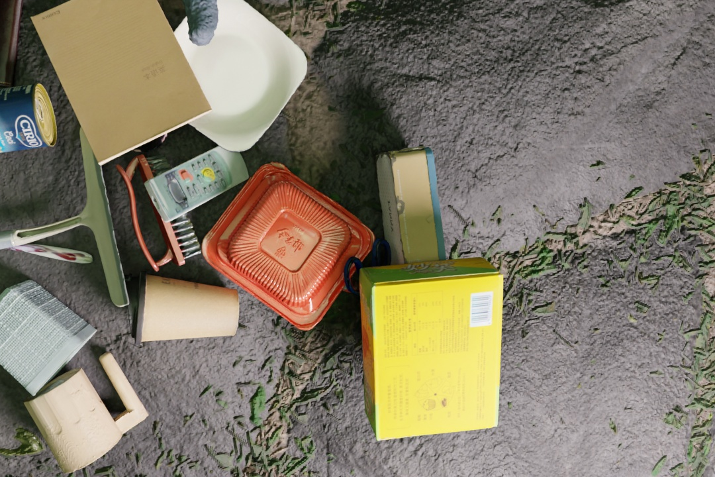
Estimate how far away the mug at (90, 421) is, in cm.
78.5
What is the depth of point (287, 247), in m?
0.73
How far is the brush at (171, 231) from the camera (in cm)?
76.7
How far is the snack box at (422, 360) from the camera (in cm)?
74.9
